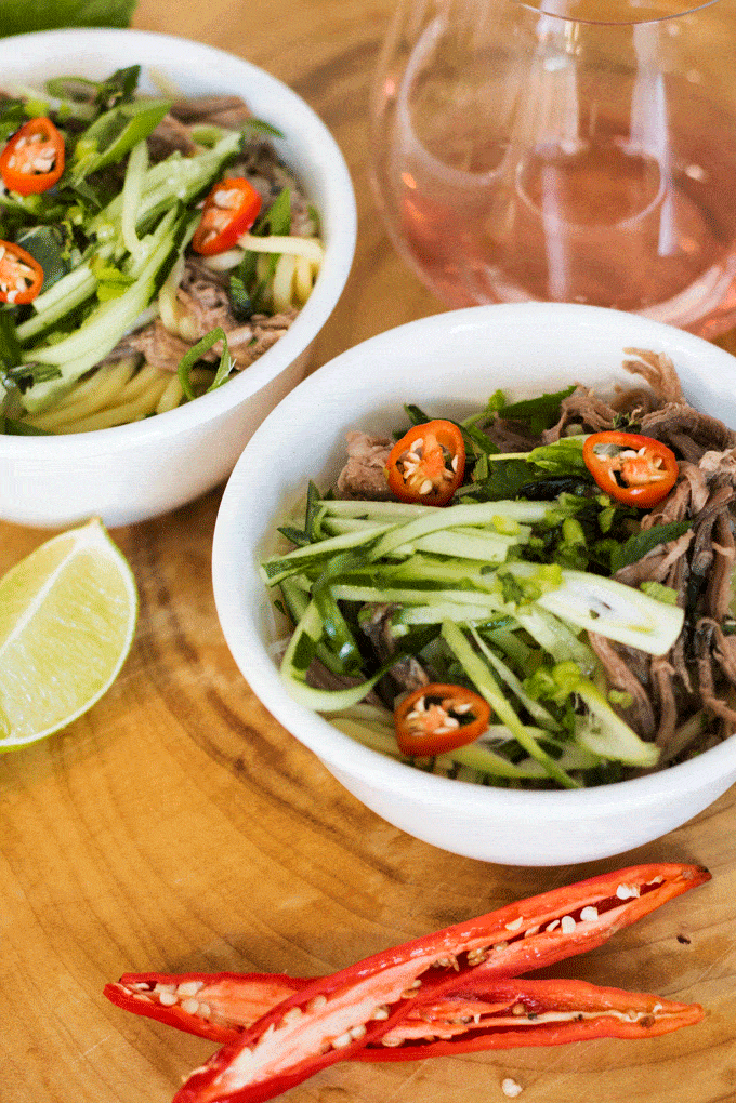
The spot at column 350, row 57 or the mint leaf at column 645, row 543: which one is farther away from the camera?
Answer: The spot at column 350, row 57
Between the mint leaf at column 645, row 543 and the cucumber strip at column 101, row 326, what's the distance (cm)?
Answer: 15cm
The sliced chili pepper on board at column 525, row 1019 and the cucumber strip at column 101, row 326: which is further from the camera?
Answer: The cucumber strip
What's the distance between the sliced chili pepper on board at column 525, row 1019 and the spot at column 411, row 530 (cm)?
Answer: 10cm
